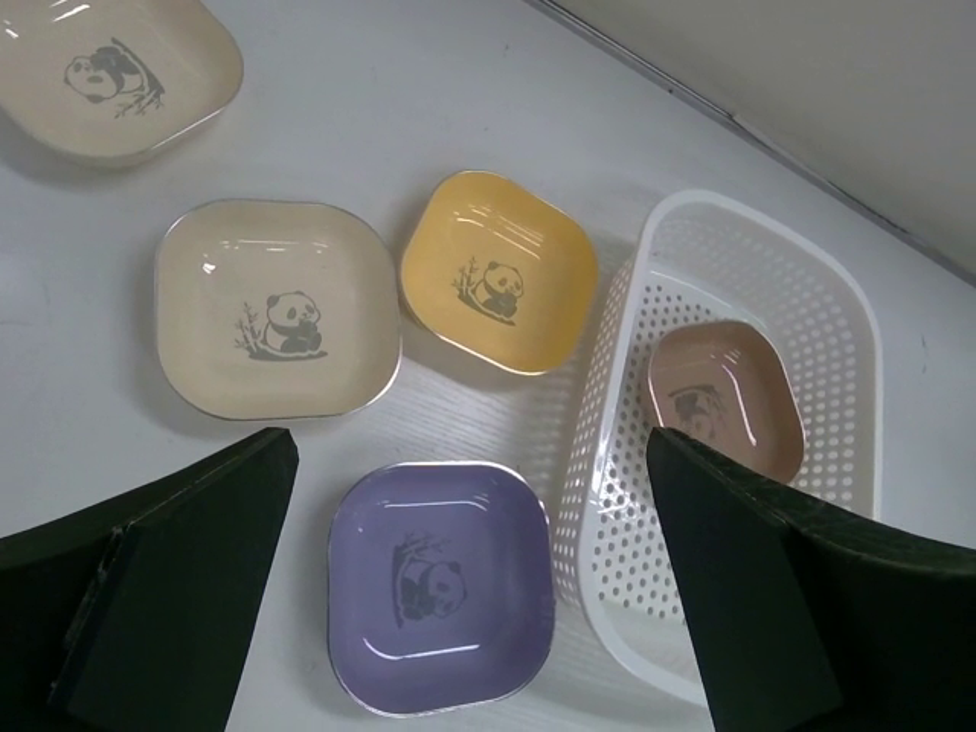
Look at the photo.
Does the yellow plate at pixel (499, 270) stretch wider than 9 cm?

yes

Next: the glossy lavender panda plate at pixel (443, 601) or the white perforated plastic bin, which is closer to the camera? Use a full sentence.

Of the glossy lavender panda plate at pixel (443, 601) and the white perforated plastic bin, the lower depth value goes to the glossy lavender panda plate.

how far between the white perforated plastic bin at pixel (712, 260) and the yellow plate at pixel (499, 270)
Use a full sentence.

As the crow flies, the white perforated plastic bin at pixel (712, 260) to the yellow plate at pixel (499, 270) is 19.2 cm.

